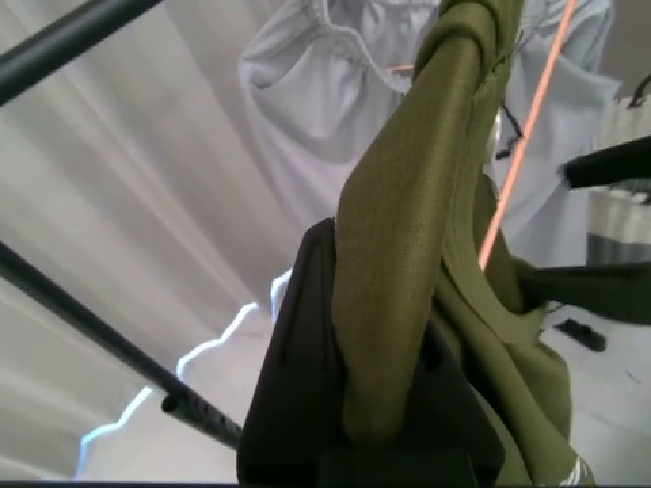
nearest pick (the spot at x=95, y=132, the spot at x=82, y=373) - The spot at x=95, y=132.
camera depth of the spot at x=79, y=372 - 1.21 meters.
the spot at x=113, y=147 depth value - 0.98 meters.
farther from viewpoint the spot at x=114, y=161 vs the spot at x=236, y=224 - The spot at x=236, y=224.
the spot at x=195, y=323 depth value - 1.41 meters.
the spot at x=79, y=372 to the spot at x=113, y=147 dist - 0.67 meters.
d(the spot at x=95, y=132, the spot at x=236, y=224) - 0.48 meters.
